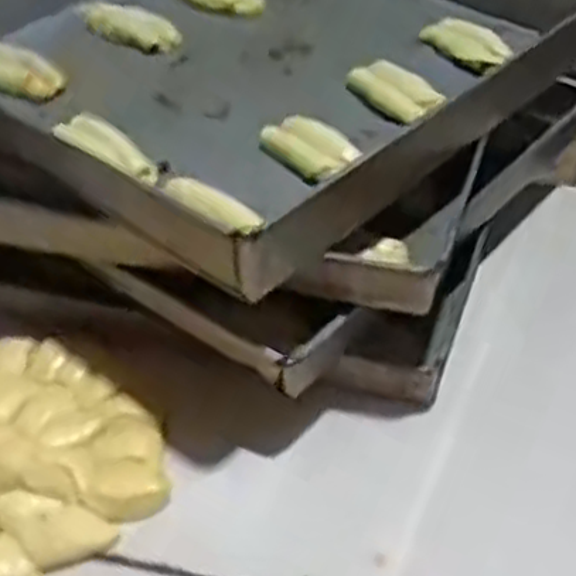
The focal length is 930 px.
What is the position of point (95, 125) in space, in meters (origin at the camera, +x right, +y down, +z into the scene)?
(-0.148, -0.126, 0.735)

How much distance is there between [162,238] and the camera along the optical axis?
2.143 feet

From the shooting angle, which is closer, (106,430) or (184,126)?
(106,430)

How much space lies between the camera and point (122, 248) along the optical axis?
69.2 cm

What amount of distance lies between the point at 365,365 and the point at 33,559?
27.0 cm

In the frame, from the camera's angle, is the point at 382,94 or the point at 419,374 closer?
the point at 419,374

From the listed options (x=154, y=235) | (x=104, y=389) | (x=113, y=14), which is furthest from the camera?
(x=113, y=14)

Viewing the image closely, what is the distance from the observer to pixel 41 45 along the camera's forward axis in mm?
830

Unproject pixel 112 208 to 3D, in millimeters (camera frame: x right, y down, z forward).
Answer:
(-122, -56, 666)

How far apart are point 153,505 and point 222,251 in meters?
0.191

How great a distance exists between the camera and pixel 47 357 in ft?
2.505

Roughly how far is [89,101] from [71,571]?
390mm

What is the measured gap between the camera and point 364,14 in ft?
3.146

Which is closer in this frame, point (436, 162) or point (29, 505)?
point (29, 505)

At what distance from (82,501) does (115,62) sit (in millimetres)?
367

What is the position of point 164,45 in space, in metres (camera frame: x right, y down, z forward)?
(-0.115, -0.227, 0.886)

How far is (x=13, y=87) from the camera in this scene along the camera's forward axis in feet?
2.733

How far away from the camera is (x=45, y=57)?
0.827 m

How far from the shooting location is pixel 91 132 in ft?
2.386

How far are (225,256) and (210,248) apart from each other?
0.018m

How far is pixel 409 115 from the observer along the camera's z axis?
751mm

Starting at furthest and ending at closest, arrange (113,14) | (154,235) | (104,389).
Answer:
(113,14)
(104,389)
(154,235)

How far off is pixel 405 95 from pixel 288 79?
11.0 cm
